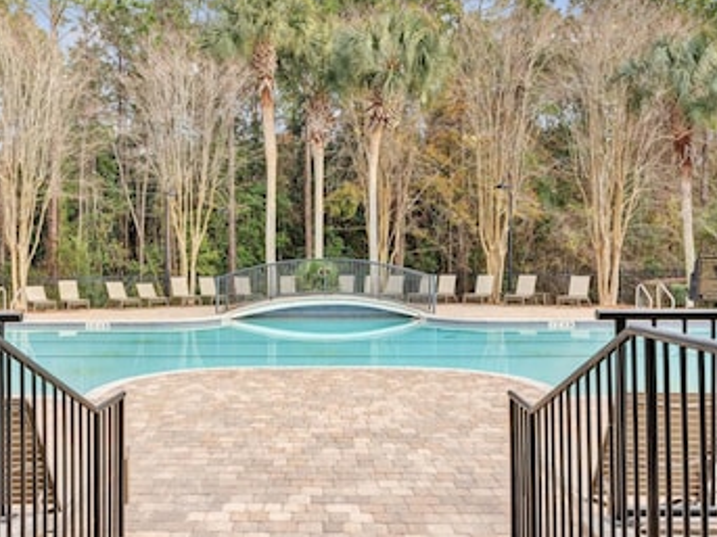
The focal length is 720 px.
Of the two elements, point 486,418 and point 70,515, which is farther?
point 486,418

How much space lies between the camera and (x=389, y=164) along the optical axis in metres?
22.2

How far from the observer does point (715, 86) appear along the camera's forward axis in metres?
16.2

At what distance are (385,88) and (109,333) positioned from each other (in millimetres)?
8846

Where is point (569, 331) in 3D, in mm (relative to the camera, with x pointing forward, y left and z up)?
(13615, -3827, -1140)

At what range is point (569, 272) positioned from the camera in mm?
22234

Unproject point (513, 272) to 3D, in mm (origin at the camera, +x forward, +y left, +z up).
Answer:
(22867, -4736, -120)

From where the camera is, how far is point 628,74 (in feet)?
57.6

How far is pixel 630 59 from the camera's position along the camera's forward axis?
1788cm

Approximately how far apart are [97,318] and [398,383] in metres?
9.22

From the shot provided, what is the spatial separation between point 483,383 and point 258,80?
12547 mm

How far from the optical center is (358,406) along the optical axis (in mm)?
6569

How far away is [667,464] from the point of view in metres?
2.00

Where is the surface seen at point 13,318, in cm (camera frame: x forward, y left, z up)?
(268, 132, -19)

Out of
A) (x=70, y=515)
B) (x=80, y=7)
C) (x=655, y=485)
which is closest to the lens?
(x=655, y=485)

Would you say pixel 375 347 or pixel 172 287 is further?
pixel 172 287

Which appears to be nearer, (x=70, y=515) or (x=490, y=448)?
(x=70, y=515)

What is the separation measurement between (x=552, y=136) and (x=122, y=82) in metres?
13.1

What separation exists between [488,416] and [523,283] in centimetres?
1426

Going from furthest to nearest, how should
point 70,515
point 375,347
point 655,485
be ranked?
point 375,347
point 70,515
point 655,485

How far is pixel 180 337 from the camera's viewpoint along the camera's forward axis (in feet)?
42.7

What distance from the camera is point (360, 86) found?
17.7 m

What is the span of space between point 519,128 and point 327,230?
7.70 meters
